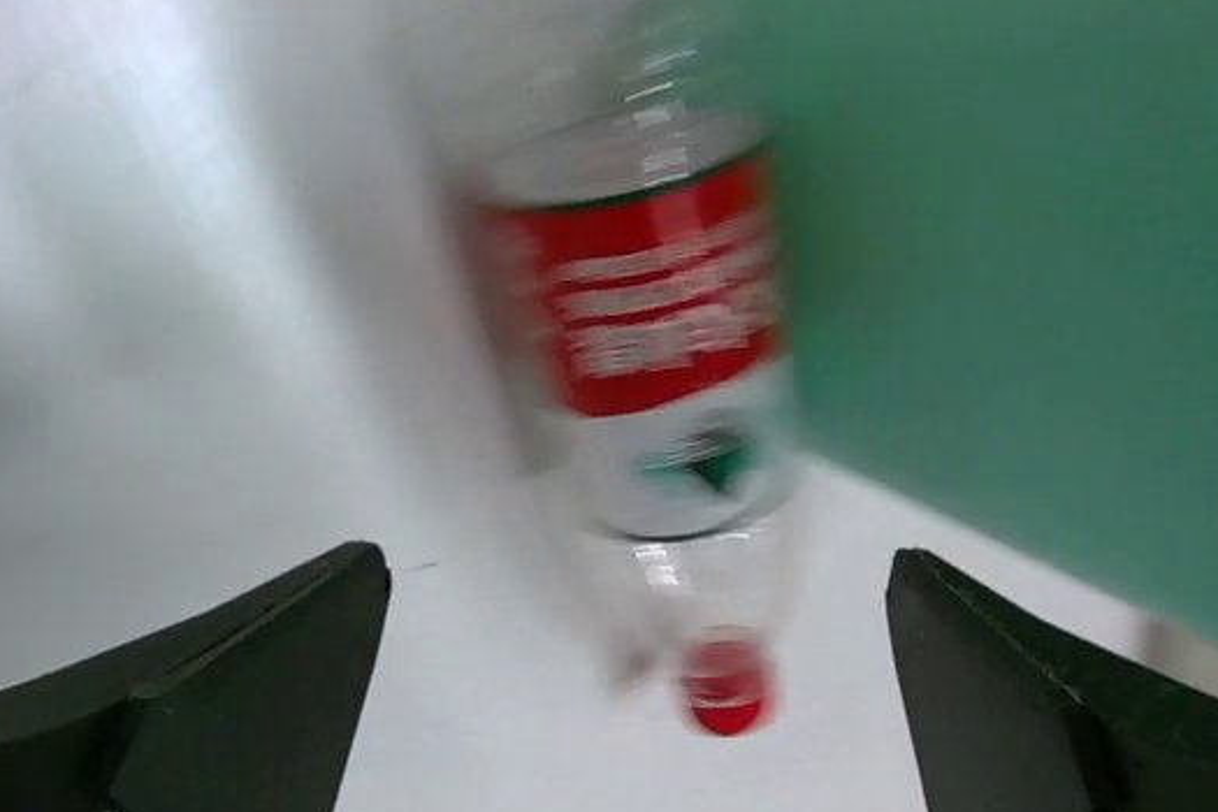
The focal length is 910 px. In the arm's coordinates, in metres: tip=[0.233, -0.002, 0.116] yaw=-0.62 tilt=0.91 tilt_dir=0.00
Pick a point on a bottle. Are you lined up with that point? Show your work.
Bottle: pixel (632, 221)
Spot straight below the gripper: (316, 409)
Gap right in the picture ≈ 0.048 m
Gap up in the picture ≈ 0.045 m
Picture right, in the arm's axes = (cos(yaw), sin(yaw)) = (cos(-0.62), sin(-0.62)) = (0.814, -0.581)
Picture up, in the arm's axes = (-sin(yaw), cos(yaw)) = (0.581, 0.814)
Move = gap right × picture right + gap up × picture up = 0.048 × (0.814, -0.581) + 0.045 × (0.581, 0.814) = (0.065, 0.009) m
Target = tip + move = (0.233, -0.002) + (0.065, 0.009) = (0.298, 0.007) m
Distance to move = √(0.065² + 0.009²) = 0.066 m
Lined up (within 0.02 m)? 0.066 ≥ 0.02, so no
